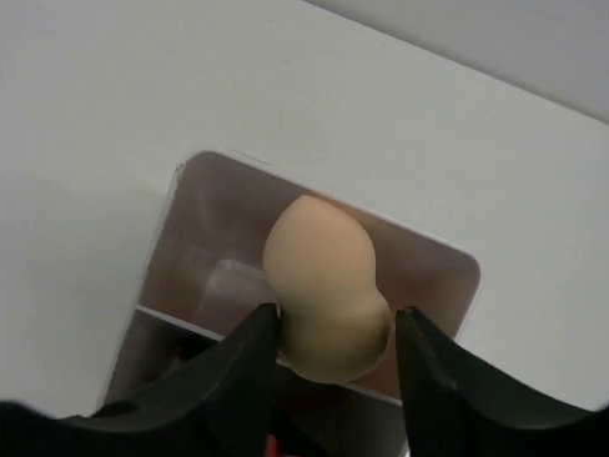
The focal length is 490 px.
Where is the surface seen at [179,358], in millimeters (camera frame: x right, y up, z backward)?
(-61, -63, -241)

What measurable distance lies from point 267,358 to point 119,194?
171 millimetres

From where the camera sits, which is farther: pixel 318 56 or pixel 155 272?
pixel 318 56

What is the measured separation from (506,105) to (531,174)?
4.9 cm

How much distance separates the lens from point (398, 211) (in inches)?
11.28

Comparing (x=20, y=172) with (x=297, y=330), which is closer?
(x=297, y=330)

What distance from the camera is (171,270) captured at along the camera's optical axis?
0.172 metres

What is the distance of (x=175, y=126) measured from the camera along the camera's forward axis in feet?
0.931

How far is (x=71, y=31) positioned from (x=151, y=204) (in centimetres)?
11.2

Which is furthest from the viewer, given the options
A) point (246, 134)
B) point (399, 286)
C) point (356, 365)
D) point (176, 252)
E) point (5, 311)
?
point (246, 134)

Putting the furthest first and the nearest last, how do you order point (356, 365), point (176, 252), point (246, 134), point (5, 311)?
point (246, 134) > point (5, 311) > point (176, 252) > point (356, 365)

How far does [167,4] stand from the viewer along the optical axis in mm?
303

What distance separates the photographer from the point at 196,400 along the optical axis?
0.080 m

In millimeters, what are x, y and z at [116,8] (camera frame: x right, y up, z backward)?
(-109, 128, -298)

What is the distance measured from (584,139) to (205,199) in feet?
0.883

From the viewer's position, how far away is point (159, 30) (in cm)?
29.8

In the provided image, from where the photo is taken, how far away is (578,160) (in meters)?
0.310

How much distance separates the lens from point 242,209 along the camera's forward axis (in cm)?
17.8

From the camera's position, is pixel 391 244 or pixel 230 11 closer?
pixel 391 244

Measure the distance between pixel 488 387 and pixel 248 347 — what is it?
0.173 feet

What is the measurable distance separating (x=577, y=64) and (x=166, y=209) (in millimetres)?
268

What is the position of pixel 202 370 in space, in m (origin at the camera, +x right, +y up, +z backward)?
(-0.020, -0.028, -0.096)

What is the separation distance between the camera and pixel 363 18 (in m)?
0.316
